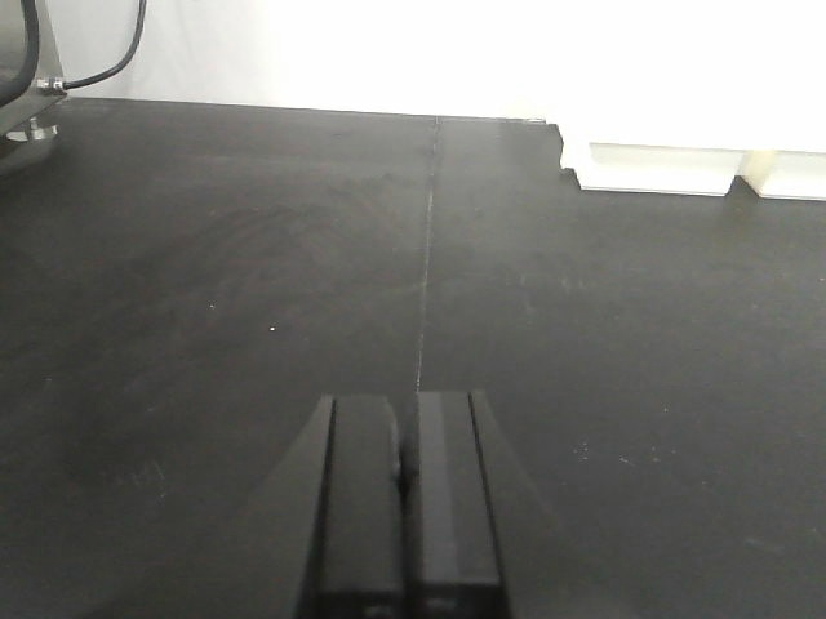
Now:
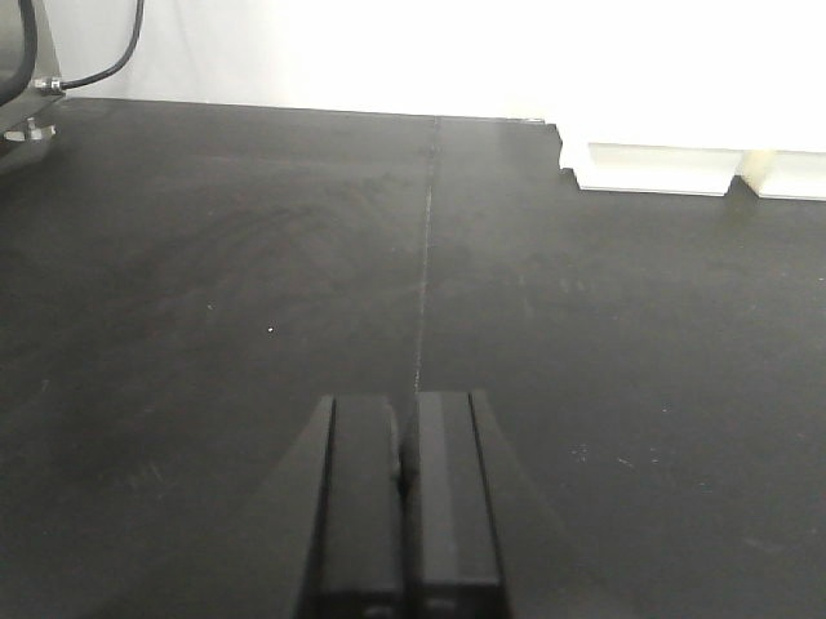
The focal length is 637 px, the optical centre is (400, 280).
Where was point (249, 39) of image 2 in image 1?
[251, 39]
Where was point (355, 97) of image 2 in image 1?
[356, 97]
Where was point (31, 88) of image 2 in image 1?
[33, 88]
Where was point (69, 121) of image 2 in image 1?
[70, 121]
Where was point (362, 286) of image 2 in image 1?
[363, 286]
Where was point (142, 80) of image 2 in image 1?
[144, 80]
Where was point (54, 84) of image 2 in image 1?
[57, 84]
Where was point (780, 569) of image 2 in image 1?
[781, 568]
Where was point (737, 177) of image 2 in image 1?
[738, 177]
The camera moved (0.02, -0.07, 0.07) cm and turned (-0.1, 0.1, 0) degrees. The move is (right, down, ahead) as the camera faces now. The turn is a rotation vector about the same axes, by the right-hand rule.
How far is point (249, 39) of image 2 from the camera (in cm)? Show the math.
Same point in image 1: (251, 39)
Lens distortion: small
With the camera's turn undone = (251, 39) rotated by (0.1, -0.1, 0) degrees = (250, 38)
Disparity in x = 250 - 249 = 1 px, too small to triangulate
Depth by eye ≈ 75.0 cm
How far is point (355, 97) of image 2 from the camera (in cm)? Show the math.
Same point in image 1: (356, 97)
Lens distortion: small
With the camera's turn undone = (356, 97) rotated by (0.1, -0.1, 0) degrees = (355, 96)
Disparity in y = 96 - 97 = -1 px, too small to triangulate
Depth by eye ≈ 77.7 cm
